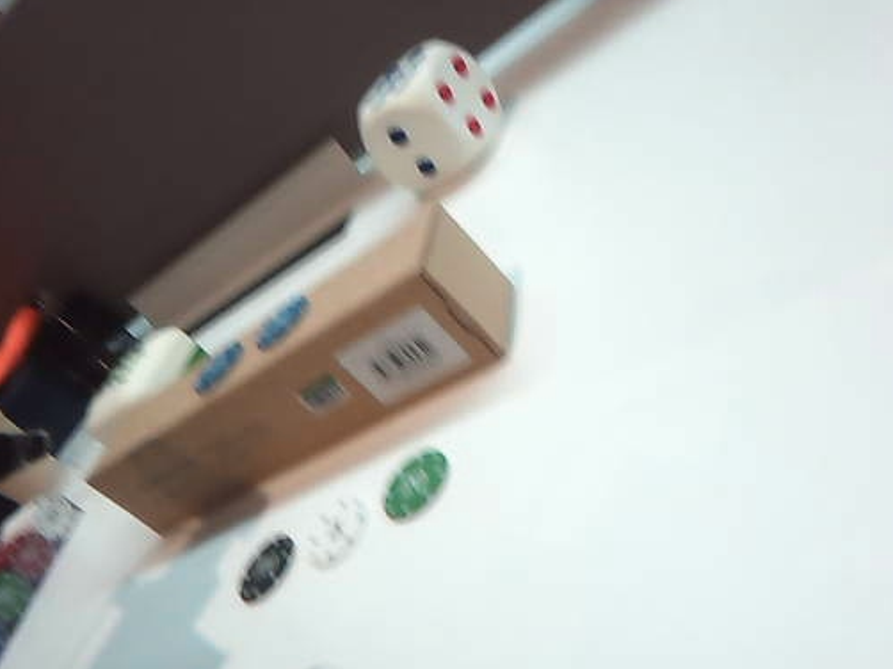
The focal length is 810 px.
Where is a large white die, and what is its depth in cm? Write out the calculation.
Position in the image: (431, 120)
Opposite edges: (378, 166), (483, 69)
Size in the image = sqrt((483 - 378)^2 + (166 - 69)^2) = 143 px
True size: about 10.7 cm
Depth = focal length * true size / size in the image = 810 * 10.7 / 143 = 60.6 cm
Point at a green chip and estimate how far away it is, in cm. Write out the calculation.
Position in the image: (418, 481)
Opposite edges: (387, 513), (443, 457)
Size in the image = sqrt((443 - 387)^2 + (513 - 457)^2) = 79 px
True size: about 3.7 cm
Depth = focal length * true size / size in the image = 810 * 3.7 / 79 = 37.9 cm
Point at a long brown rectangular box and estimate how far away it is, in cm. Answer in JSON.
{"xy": [415, 315], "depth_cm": 38.8}
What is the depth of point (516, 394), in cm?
37.2
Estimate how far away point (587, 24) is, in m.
0.652
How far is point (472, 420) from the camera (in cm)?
38.3
